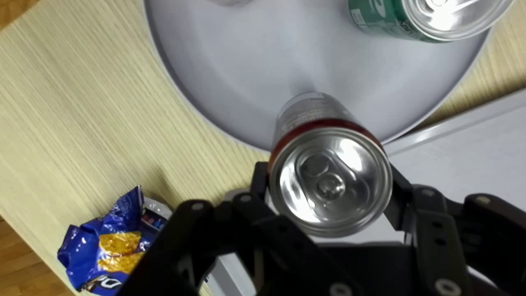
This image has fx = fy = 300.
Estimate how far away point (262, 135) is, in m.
0.27
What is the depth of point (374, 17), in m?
0.18
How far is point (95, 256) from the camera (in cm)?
27.8
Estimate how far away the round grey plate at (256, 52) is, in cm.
24.1
